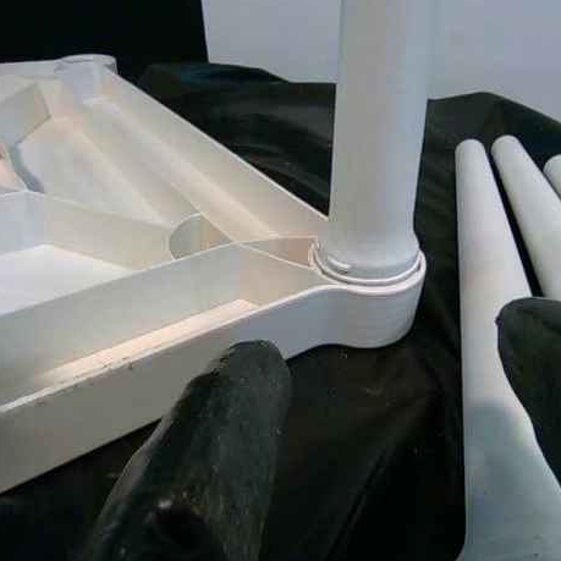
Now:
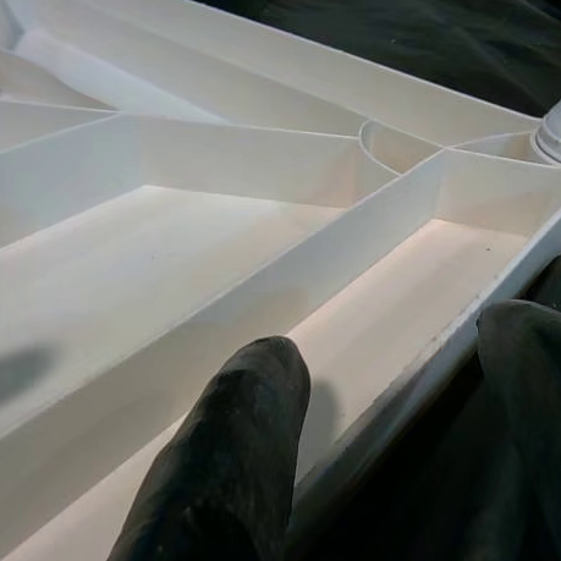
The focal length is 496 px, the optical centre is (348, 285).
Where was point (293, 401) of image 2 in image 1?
on the gripper
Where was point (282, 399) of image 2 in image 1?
on the gripper
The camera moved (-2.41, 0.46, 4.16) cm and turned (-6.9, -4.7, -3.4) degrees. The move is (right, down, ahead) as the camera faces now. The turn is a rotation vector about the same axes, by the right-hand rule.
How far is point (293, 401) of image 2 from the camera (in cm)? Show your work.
Match in image 1: it moves with the camera, so can't triangulate
Estimated depth ~ 8.5 cm
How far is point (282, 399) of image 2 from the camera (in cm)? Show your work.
Match in image 1: it moves with the camera, so can't triangulate
Estimated depth ~ 8.1 cm
